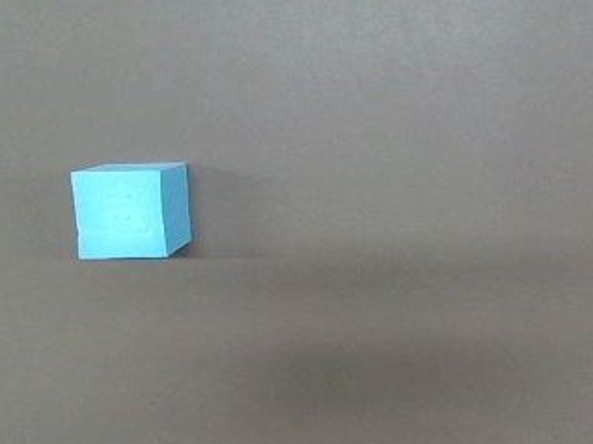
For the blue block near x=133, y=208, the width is 7.5 cm.
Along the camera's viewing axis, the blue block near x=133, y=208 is 48.7 cm out.
